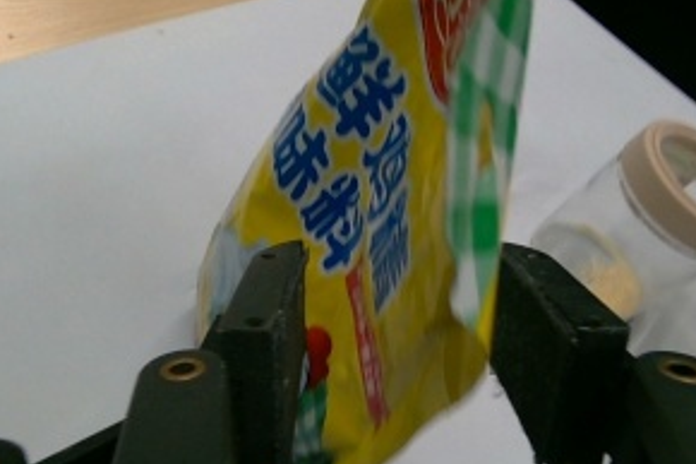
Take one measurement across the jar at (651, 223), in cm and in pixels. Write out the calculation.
True span ≈ 7.3 cm
Endpoints: (615, 158), (683, 282)
Span in the image = √((683 - 615)² + (282 - 158)²) = 141 px
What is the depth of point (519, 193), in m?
0.354
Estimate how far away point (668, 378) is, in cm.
6.9
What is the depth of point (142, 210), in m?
0.253
